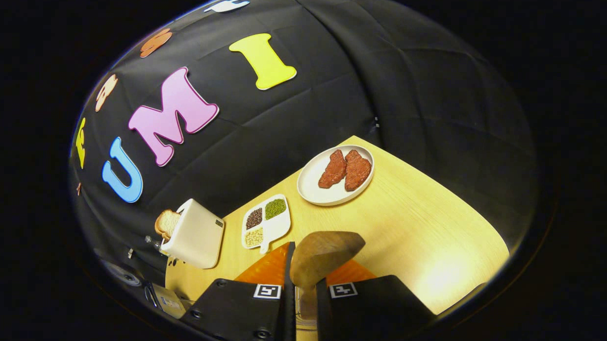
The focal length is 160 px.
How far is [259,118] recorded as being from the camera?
52.7cm

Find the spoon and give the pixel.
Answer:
(325,255)

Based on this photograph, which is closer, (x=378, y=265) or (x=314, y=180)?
(x=378, y=265)

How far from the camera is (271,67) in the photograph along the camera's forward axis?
460 millimetres

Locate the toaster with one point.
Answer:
[197, 233]

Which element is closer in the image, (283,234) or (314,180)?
(283,234)

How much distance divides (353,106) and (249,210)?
2.048ft

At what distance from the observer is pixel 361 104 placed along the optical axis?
61.6cm

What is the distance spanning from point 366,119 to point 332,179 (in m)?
0.466

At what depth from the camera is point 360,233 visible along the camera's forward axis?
237 millimetres

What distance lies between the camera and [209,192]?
569 mm

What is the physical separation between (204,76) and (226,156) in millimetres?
378

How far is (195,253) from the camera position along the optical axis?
0.965 ft

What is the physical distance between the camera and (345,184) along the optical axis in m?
0.323

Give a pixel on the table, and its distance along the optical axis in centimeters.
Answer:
(419, 228), 17.8 centimeters

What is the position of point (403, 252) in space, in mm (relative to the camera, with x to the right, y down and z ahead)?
(148, 136, 167)

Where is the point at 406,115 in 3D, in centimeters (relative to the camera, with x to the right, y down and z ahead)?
(45.2, -27.8, 54.1)

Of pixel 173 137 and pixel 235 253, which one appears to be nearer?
pixel 235 253

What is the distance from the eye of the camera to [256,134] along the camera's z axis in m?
0.547

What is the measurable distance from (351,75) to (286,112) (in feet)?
1.172
